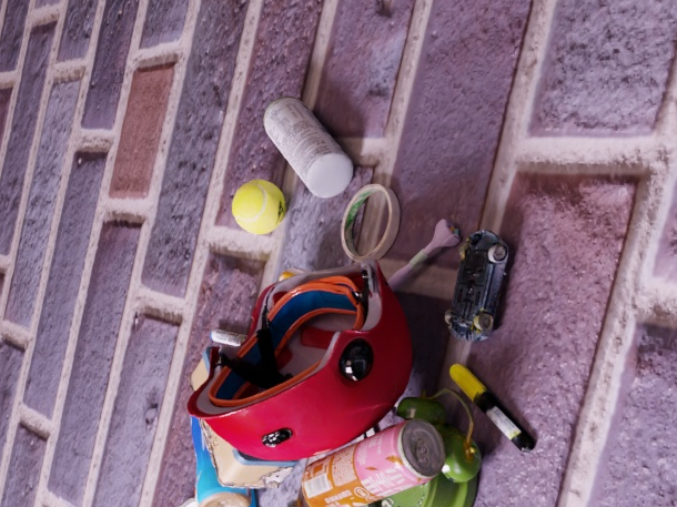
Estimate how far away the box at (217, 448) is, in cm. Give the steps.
Endpoints: (200, 359), (283, 480)
Actual span ≈ 17.4 cm
Apparent span = √((283 - 200)² + (480 - 359)²) = 147 px
Focal length ≈ 1020 px
Depth = focal length × actual span / apparent span = 1020 × 17.4 / 147 = 120.7 cm
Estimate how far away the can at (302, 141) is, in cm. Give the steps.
Endpoints: (270, 103), (343, 191)
Actual span ≈ 13.4 cm
Apparent span = √((343 - 270)² + (191 - 103)²) = 114 px
Depth = focal length × actual span / apparent span = 1020 × 13.4 / 114 = 119.9 cm
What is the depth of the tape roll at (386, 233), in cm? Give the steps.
Endpoints: (369, 183), (369, 260)
Actual span ≈ 8.4 cm
Apparent span = 260 - 183 = 77 px
Depth = focal length × actual span / apparent span = 1020 × 8.4 / 77 = 111.3 cm
